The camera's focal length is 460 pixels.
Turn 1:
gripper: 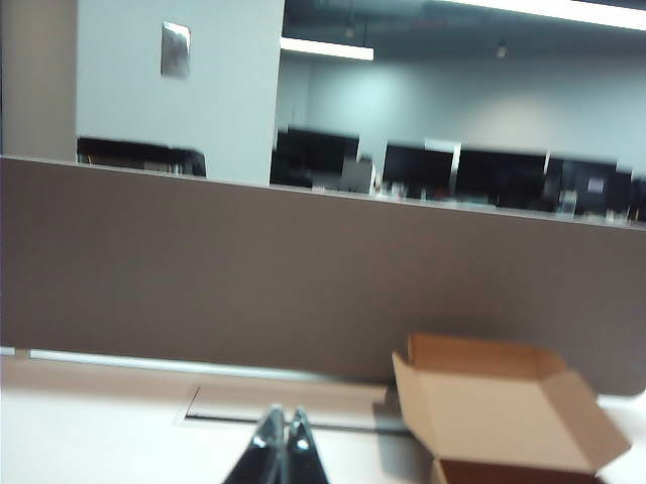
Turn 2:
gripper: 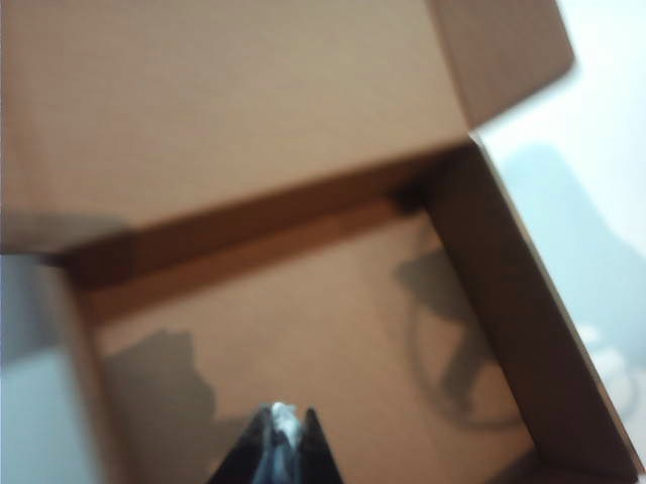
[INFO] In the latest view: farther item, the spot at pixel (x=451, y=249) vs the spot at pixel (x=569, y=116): spot at pixel (x=569, y=116)
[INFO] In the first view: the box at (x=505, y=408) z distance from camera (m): 0.7
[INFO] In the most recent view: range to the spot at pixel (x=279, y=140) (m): 0.2
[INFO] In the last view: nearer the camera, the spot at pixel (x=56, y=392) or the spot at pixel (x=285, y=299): spot at pixel (x=56, y=392)
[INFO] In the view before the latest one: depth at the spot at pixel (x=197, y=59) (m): 2.1
